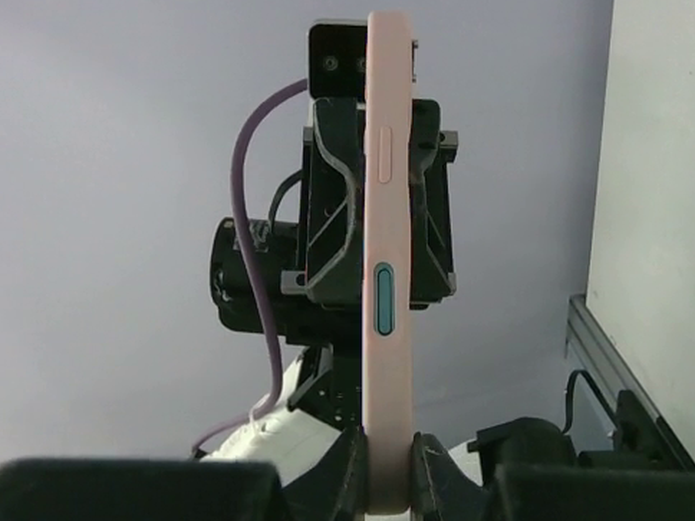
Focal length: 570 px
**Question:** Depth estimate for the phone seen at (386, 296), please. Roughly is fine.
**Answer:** 14 centimeters

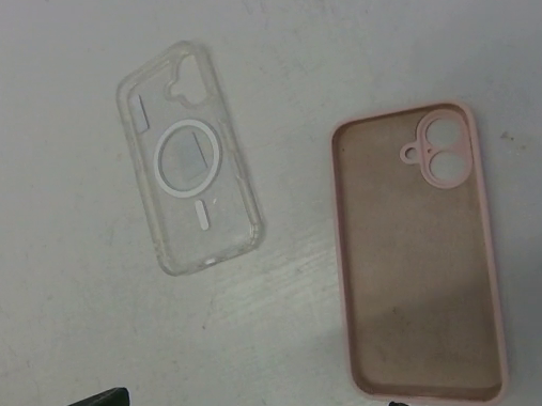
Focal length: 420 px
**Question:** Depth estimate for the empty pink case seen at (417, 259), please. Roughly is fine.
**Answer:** 21 centimeters

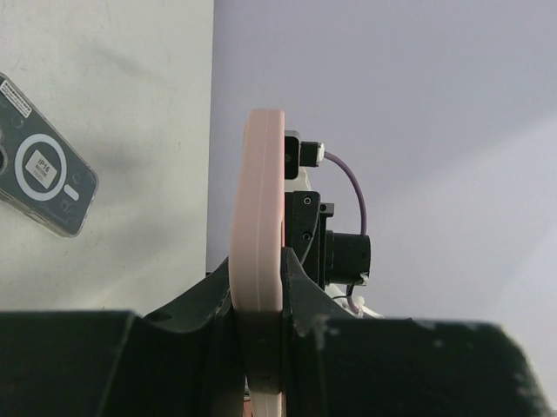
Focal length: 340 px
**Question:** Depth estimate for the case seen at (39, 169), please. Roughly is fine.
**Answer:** 28 centimeters

